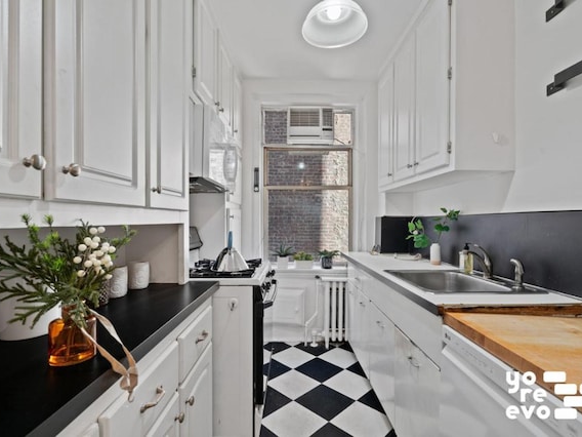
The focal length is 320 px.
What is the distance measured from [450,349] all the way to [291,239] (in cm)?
233

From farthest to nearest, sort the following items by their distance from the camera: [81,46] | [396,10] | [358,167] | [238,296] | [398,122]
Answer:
1. [358,167]
2. [398,122]
3. [396,10]
4. [238,296]
5. [81,46]

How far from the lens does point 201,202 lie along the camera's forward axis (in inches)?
98.6

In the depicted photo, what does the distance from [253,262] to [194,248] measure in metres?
0.45

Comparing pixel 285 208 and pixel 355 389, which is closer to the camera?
pixel 355 389

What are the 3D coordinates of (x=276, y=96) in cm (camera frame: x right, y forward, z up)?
(-15, 317, 122)

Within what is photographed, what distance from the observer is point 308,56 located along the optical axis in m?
2.70

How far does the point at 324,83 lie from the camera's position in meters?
3.18

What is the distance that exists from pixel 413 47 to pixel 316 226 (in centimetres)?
181

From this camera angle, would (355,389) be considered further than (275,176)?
No

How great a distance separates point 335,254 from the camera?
3.19m

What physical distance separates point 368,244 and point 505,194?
5.14ft

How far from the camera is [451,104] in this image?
1.69 m

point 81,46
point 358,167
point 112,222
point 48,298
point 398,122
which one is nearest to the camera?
point 48,298

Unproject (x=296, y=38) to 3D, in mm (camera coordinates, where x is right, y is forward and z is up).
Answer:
(44, 2421, 1378)

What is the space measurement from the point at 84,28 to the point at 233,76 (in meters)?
2.03

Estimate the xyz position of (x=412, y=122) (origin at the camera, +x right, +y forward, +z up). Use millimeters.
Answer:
(847, 2189, 668)

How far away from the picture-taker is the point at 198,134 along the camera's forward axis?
5.83 ft

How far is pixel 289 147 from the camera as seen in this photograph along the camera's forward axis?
3.33 metres

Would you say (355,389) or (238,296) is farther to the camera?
(355,389)

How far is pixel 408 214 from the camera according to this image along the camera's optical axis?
298 cm

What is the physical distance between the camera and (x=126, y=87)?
108cm

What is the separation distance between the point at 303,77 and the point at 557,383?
3.04 metres
